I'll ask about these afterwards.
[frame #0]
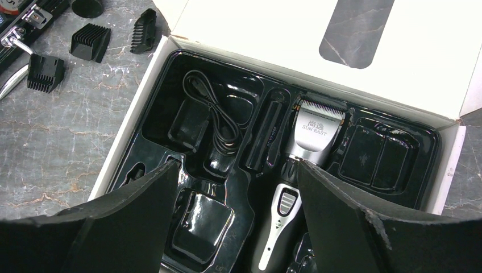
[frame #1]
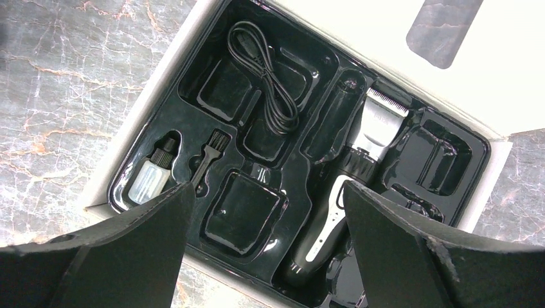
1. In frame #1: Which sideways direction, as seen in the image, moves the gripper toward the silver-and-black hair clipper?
right
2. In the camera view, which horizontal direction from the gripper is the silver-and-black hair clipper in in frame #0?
right
